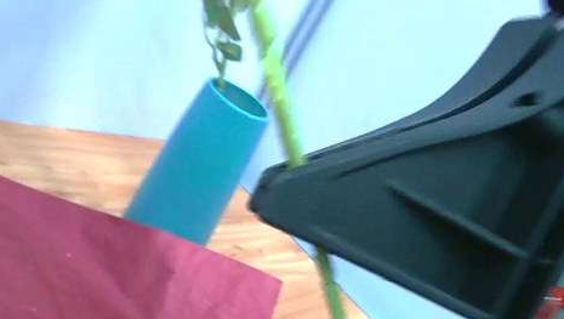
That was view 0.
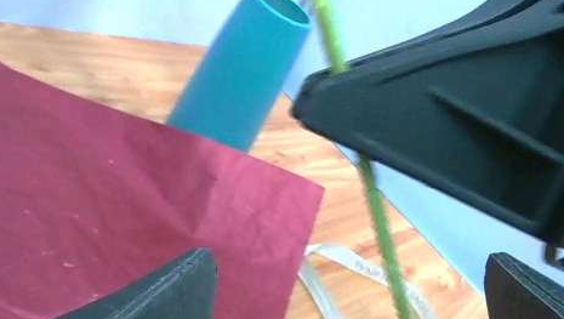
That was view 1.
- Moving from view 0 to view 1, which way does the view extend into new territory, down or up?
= down
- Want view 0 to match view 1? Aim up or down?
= down
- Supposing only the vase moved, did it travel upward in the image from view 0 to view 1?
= yes
